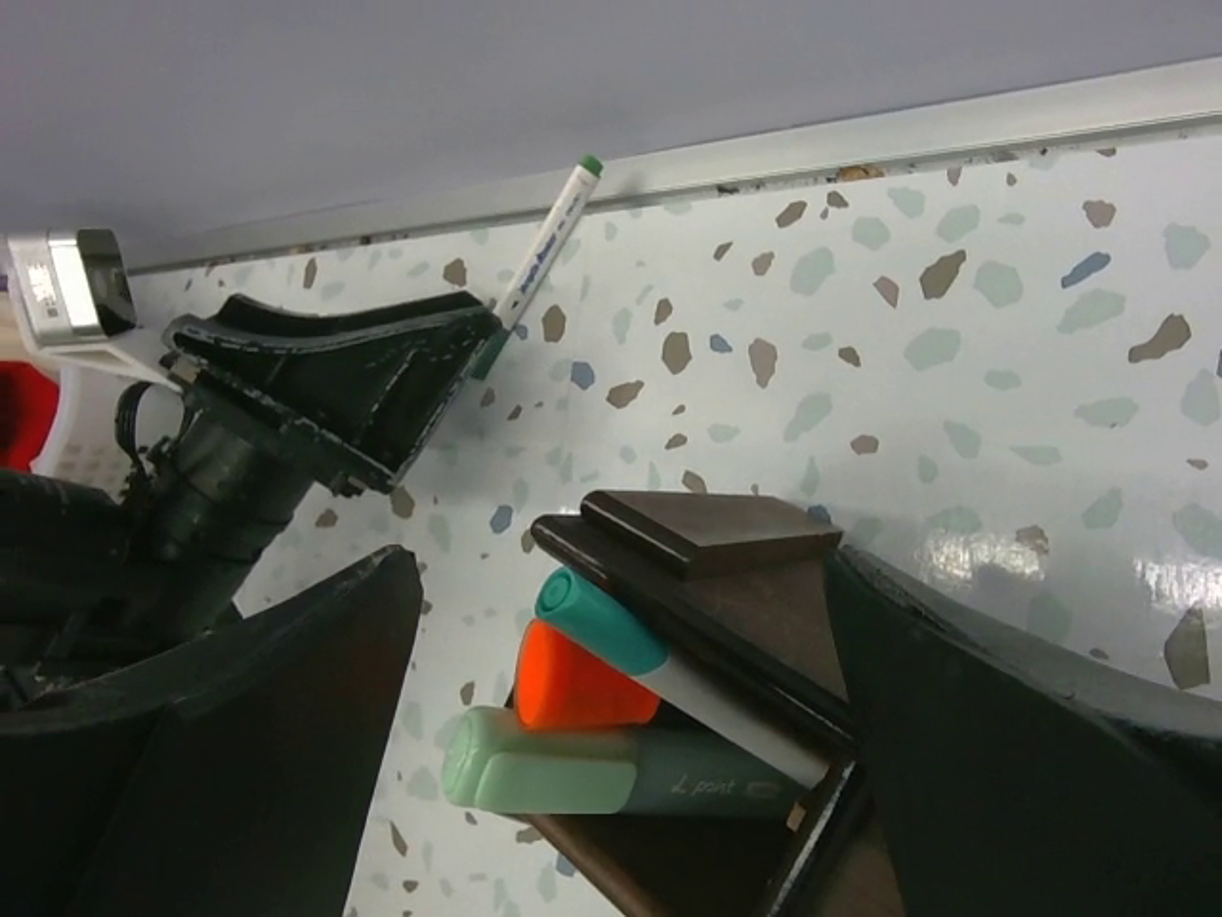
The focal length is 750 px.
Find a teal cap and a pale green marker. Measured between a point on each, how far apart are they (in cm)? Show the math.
Teal cap: at (575, 606), depth: about 15.2 cm
Pale green marker: at (503, 768), depth: about 16.6 cm
Gap across the image: about 4.2 cm
Depth gap = 16.6 - 15.2 = 1.4 cm
Distance = sqrt(gap across the image^2 + depth gap^2) = sqrt(4.2^2 + 1.4^2) = 4.4 cm
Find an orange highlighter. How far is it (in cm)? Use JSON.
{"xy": [566, 688], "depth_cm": 16.9}
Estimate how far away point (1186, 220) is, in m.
0.241
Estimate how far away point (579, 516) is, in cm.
18.4
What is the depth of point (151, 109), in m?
0.404
